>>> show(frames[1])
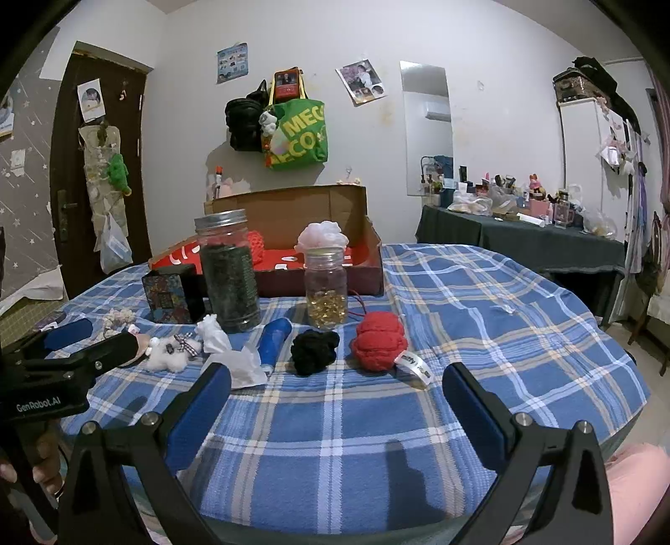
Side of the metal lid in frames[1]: left.
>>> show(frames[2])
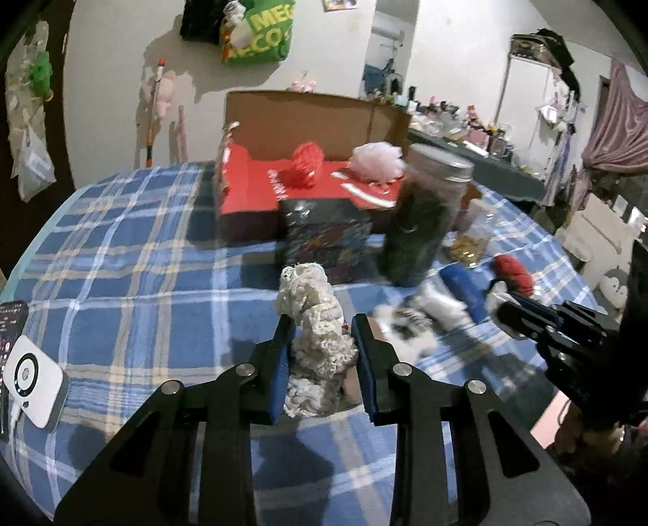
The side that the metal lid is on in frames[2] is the right.
